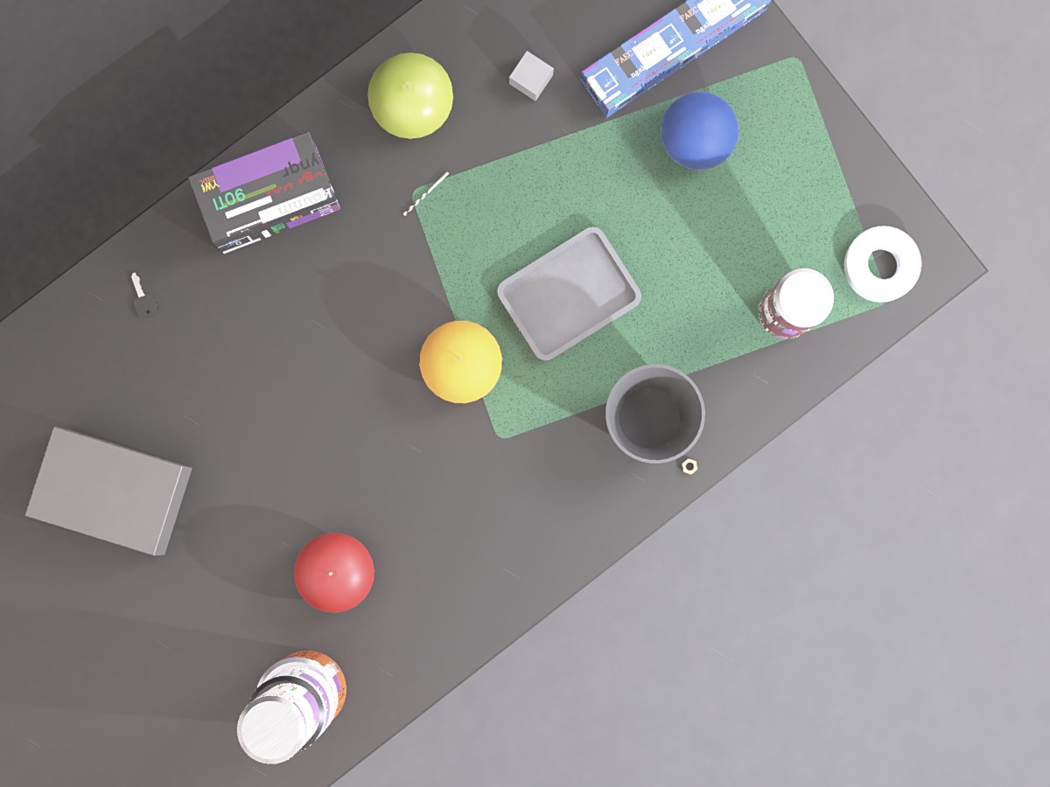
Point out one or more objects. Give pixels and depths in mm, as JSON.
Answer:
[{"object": "can", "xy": [795, 303], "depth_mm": 1897}]

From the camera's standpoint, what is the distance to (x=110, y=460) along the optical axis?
195.6 centimetres

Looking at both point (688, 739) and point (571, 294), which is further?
point (688, 739)

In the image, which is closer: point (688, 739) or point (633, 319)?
point (633, 319)

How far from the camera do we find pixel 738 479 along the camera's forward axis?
2683mm

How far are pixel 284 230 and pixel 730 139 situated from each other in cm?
43.5

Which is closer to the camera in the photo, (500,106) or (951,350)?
(500,106)

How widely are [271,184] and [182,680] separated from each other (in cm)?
47.8

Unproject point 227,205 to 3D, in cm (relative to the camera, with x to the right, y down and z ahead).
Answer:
(-27.6, -17.4, 195.0)

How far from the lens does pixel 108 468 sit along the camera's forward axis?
195.5cm

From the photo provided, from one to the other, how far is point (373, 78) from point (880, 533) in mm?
1029

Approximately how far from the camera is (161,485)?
195.5 centimetres

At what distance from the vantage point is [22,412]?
202.0 centimetres

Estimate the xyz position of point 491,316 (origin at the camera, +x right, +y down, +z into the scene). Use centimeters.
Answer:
(-3.2, -7.5, 202.8)

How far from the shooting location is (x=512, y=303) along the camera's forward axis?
2026 millimetres

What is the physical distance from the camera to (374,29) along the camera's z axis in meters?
2.60

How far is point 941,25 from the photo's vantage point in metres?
2.72

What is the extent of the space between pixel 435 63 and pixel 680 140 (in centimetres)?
24.2
